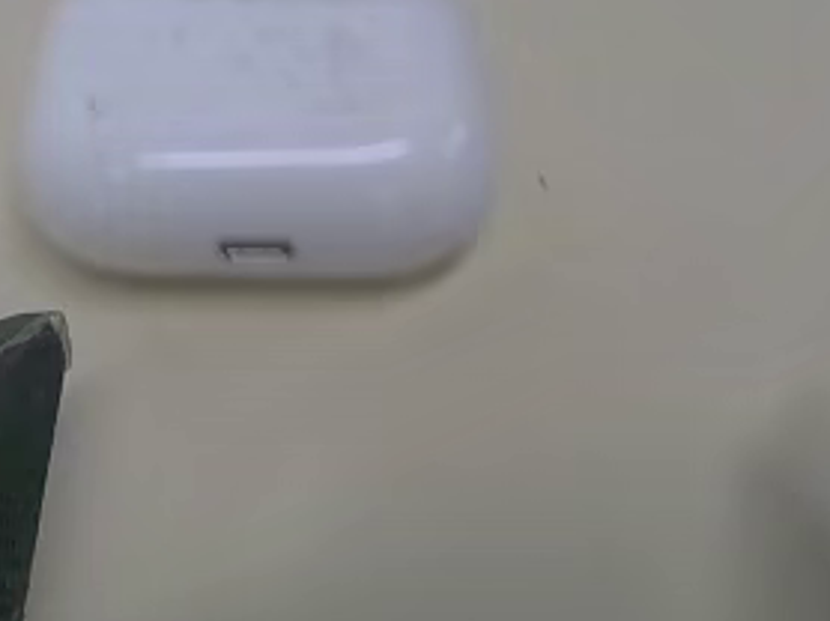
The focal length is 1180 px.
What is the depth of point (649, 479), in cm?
12.0
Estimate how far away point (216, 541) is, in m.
0.114
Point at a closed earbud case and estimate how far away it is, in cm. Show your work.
Position in the image: (255, 114)
Edge pixels: (25, 119), (488, 119)
Size in pixels = 488 - 25 = 463 px
True size: about 5.1 cm
Distance = focal length * true size / size in pixels = 1180 * 5.1 / 463 = 13.0 cm
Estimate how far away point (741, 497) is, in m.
0.118
